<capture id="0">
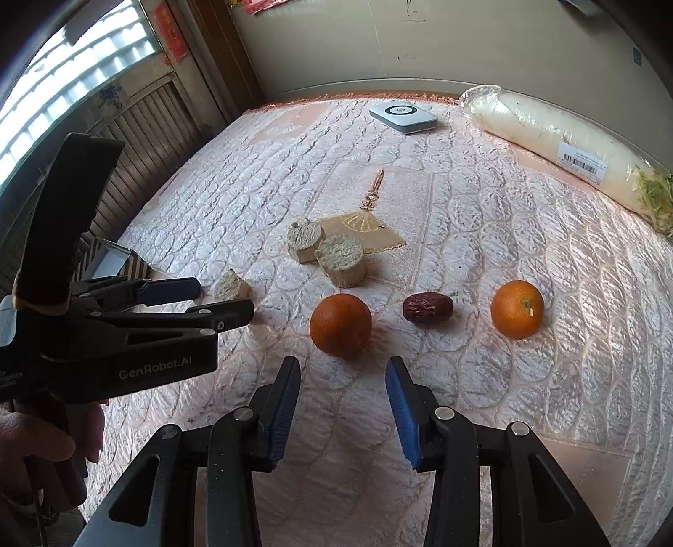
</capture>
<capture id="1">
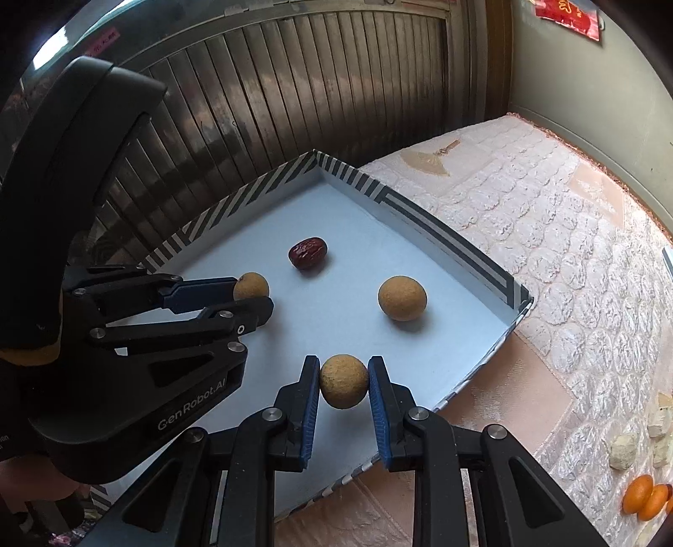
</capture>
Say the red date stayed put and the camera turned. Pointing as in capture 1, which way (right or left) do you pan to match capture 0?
left
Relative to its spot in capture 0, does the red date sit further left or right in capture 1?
left
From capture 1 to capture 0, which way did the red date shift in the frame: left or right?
right
